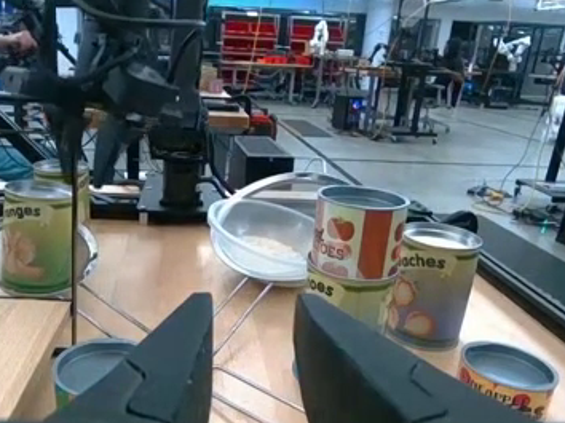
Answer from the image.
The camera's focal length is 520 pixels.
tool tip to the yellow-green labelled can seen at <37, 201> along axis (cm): 34.0
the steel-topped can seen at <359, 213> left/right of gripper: right
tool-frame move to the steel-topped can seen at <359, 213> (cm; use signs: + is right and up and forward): (9.1, -5.2, 23.5)
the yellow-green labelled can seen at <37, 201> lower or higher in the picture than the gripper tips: higher
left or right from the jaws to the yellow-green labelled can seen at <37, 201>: left
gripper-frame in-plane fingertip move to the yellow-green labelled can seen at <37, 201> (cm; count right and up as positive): (-16.2, -7.5)
